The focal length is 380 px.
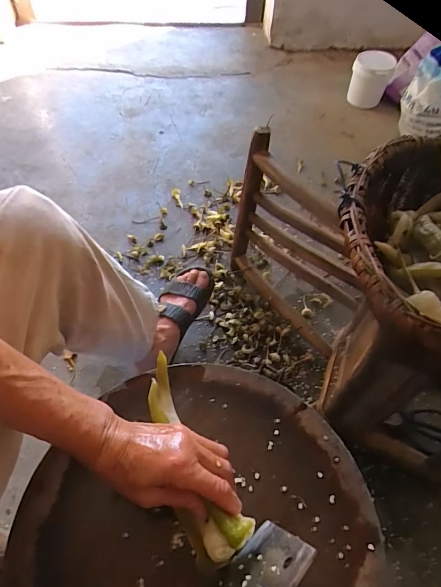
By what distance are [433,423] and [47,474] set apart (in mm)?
643

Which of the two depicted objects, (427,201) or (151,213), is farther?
(151,213)

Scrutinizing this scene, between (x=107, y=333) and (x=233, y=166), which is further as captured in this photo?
(x=233, y=166)

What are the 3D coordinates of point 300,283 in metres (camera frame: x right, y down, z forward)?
(0.195, -0.025, 0.932)

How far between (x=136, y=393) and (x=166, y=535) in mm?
149

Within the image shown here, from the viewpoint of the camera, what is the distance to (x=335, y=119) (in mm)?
1362

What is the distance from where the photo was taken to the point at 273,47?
163.2 centimetres

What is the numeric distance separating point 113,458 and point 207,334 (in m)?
0.508

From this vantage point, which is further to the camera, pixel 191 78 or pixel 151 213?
pixel 191 78

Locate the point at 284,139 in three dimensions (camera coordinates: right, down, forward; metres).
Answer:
(0.218, -0.524, 1.292)

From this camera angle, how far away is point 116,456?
335 millimetres

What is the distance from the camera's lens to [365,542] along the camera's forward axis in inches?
14.39

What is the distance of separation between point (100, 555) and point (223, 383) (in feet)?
0.682

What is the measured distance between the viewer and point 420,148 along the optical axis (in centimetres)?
51.5

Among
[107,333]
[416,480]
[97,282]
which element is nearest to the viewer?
[97,282]

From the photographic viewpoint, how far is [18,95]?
4.137 feet

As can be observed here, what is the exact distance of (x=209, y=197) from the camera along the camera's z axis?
1.089 metres

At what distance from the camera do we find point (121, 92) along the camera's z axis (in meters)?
1.344

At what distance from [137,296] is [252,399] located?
0.251 m

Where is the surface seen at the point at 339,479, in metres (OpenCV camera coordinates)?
(0.124, 0.195, 0.398)

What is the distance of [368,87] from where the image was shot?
4.541ft

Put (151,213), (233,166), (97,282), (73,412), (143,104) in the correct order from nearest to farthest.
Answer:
(73,412)
(97,282)
(151,213)
(233,166)
(143,104)

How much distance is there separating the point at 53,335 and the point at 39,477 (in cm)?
14.3
